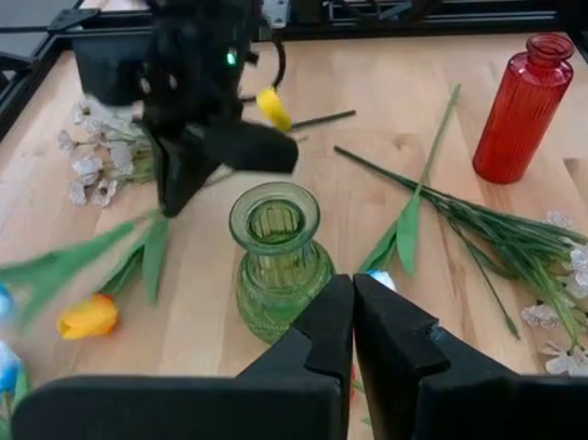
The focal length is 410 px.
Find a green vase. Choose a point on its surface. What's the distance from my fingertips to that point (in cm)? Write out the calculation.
Where the fingertips would meet: pixel (352, 299), depth ≈ 11.0 cm
Green vase: pixel (284, 274), depth ≈ 24.4 cm
Forward = object depth − fingertip depth = 24.4 − 11.0 = 13.4 cm
Right of the fingertips ≈ -2.8 cm
Down from the fingertips ≈ 0.8 cm
Distance = √(forward² + right² + down²) = √(13.4² + (-2.8)² + 0.8²) = 13.7 cm
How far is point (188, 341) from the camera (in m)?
0.321
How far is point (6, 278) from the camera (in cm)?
34.4
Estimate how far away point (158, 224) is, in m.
0.384
